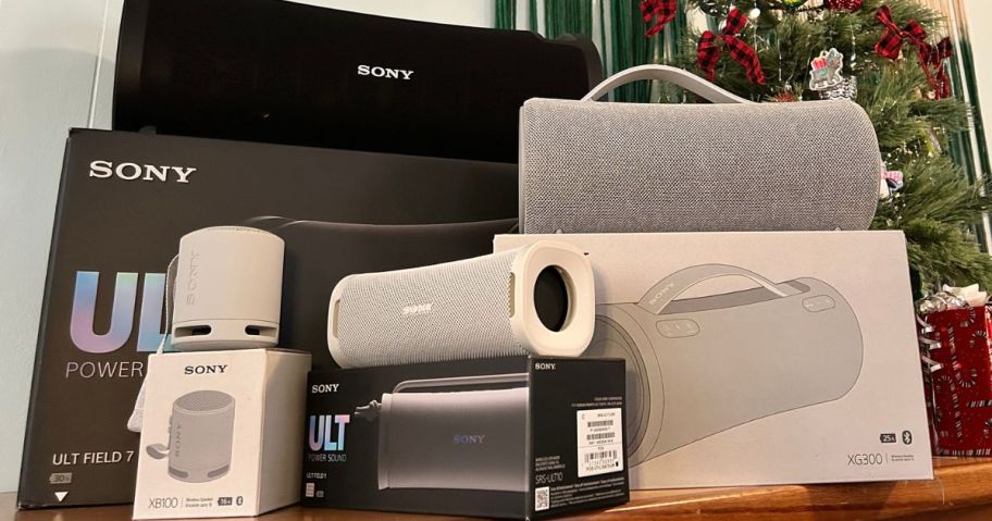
Need the white fabric speaker with strap at (693, 163)'s length. Give it in millimeters. Tell me briefly.
Around 301 mm long.
I'd like the real length of the white boxed speaker packaging at (759, 356), please. Give it in millimeters. Tell me briefly.
About 359 mm, I think.
